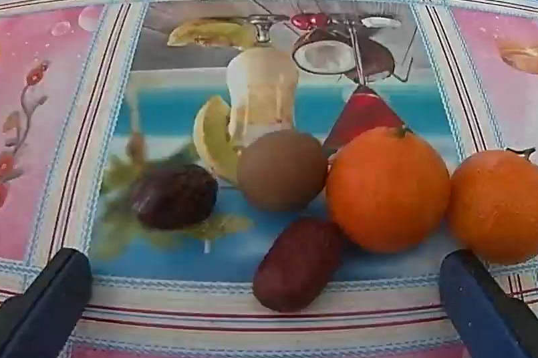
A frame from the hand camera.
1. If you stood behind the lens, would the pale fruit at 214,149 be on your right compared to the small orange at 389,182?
no
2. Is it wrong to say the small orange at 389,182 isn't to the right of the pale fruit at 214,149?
yes
